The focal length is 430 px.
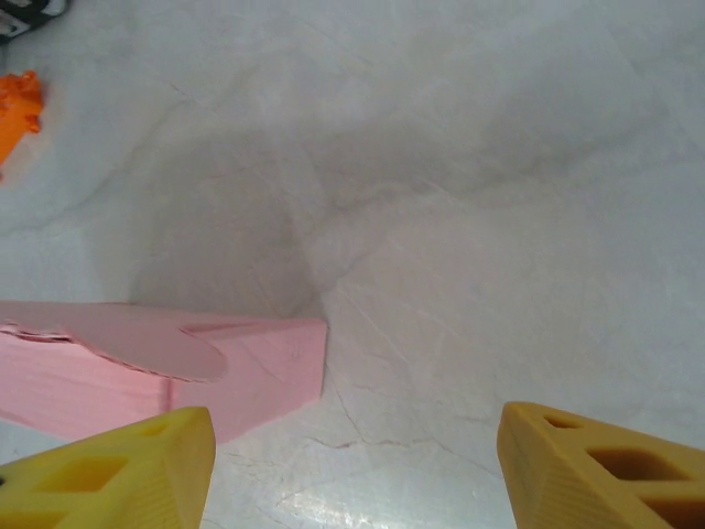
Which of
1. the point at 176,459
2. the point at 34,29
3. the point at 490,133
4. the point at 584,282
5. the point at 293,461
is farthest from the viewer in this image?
the point at 34,29

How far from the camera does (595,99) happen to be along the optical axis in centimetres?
18.6

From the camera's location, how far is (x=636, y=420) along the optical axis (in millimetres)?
170

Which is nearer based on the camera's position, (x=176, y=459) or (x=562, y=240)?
(x=176, y=459)

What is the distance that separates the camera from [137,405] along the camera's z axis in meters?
0.140

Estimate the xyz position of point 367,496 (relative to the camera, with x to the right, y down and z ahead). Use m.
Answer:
(0.010, 0.114, 0.213)

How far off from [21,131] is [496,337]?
40.8 centimetres

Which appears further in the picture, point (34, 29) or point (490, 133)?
point (34, 29)

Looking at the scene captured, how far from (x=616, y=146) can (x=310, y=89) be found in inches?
6.27

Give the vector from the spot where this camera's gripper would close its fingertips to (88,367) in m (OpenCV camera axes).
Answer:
(-0.091, 0.000, 0.055)

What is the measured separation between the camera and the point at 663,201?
173mm

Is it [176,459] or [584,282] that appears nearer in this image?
[176,459]

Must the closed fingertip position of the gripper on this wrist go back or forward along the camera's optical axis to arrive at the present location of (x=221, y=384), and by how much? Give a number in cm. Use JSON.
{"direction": "forward", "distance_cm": 6.3}

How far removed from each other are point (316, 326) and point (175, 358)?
110 millimetres

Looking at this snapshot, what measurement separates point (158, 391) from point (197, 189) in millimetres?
170

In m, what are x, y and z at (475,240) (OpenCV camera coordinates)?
(0.060, -0.012, 0.202)

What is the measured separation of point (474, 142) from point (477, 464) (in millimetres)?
149

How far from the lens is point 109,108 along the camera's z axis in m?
0.322

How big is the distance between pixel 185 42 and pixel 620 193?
28.1 cm

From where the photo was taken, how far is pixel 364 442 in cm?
21.6

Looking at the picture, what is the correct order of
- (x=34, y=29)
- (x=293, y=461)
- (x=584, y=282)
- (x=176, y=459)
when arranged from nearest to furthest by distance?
(x=176, y=459)
(x=584, y=282)
(x=293, y=461)
(x=34, y=29)

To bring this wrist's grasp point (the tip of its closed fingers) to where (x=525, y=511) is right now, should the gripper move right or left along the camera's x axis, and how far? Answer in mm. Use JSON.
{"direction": "right", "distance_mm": 32}

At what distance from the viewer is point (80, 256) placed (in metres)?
0.321

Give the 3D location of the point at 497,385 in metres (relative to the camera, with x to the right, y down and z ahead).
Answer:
(0.067, 0.053, 0.193)

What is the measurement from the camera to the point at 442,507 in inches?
7.80

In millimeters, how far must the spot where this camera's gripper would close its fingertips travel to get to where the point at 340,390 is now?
135

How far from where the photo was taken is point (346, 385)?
22.3cm
